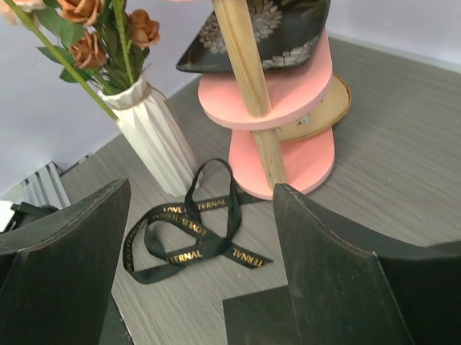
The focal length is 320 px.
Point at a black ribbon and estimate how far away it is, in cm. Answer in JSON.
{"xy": [183, 214], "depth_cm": 54.1}
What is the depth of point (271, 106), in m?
0.365
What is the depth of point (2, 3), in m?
0.363
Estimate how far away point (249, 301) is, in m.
0.423
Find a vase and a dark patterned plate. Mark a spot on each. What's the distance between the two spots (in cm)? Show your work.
Vase: at (146, 121), depth ≈ 44.9 cm
Dark patterned plate: at (289, 21), depth ≈ 45.5 cm
Offset in the image plane ≈ 25.3 cm
Depth offset = 45.5 - 44.9 = 0.6 cm
Total distance = √(offset in the image plane² + depth offset²) = √(25.3² + 0.6²) = 25.3 cm
